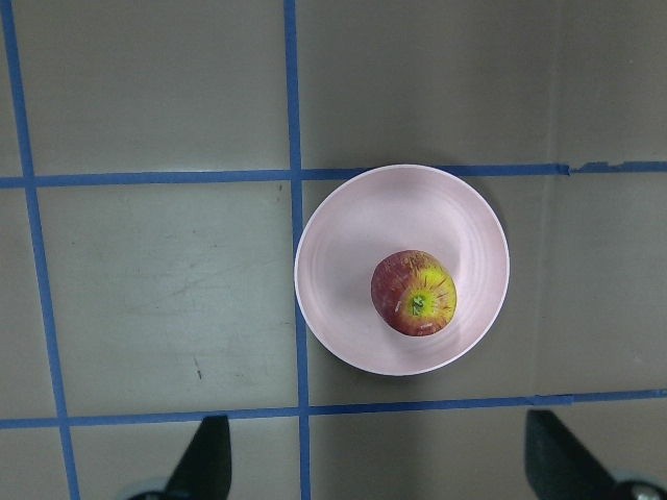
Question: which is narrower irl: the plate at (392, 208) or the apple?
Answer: apple

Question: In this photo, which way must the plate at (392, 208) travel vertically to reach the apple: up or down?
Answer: down

